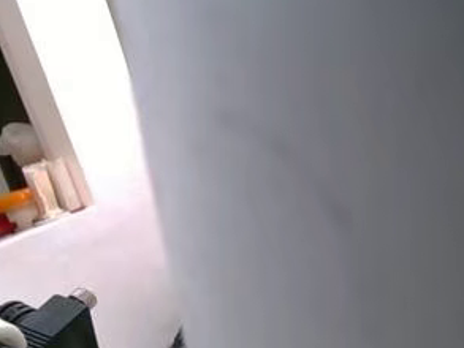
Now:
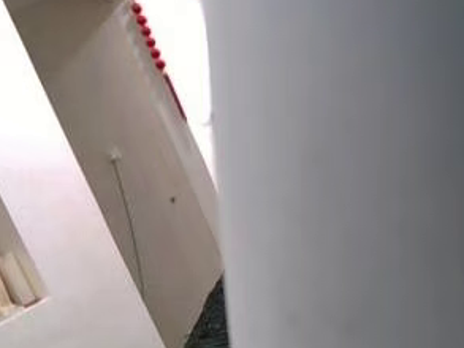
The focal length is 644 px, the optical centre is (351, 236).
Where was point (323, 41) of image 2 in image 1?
out of view
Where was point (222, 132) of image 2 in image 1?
moved
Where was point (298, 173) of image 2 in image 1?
out of view
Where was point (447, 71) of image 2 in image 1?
out of view
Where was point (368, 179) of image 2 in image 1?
out of view
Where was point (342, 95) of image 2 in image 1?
out of view
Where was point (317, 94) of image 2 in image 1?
out of view
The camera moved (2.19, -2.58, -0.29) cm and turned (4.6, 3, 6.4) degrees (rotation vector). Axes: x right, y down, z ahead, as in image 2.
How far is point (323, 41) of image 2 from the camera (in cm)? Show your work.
In image 1: out of view, so can't triangulate
Depth by eye ~ 4.5 cm
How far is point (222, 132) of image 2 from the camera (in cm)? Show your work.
In image 1: it moved, so can't triangulate
Depth by eye ~ 5.3 cm
